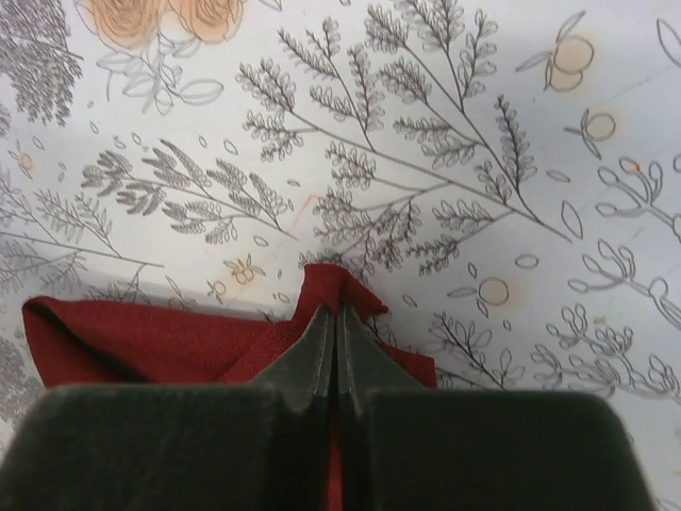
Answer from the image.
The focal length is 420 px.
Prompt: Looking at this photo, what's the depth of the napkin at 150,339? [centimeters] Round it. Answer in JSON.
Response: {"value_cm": 18}

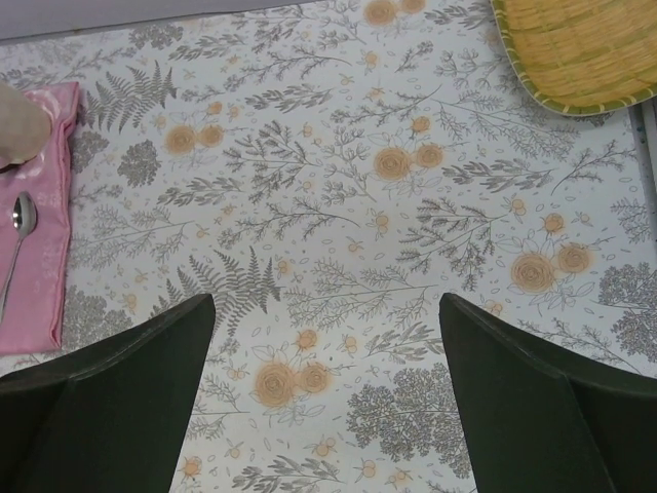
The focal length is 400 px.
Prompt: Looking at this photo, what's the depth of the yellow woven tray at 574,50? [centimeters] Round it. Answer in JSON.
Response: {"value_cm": 43}

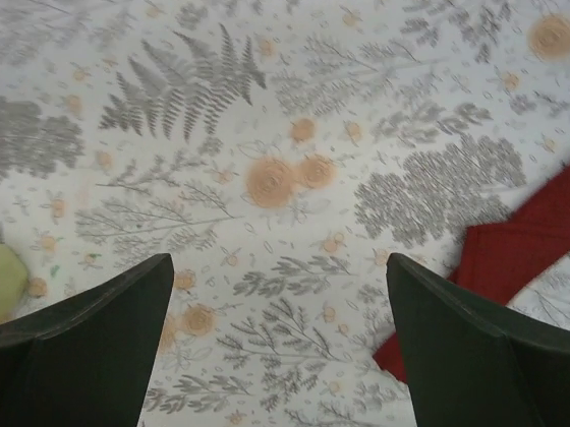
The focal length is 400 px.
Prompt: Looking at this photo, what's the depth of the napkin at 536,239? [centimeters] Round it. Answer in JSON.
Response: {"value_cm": 34}

